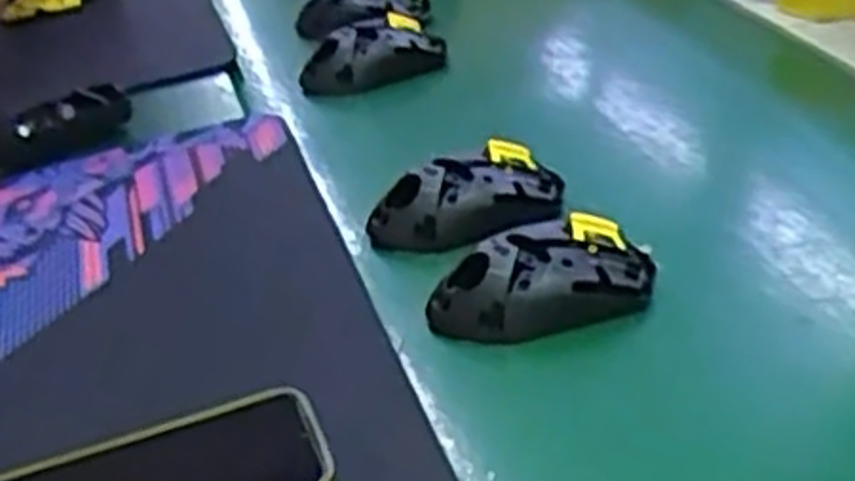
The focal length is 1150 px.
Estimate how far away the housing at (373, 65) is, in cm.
86.7
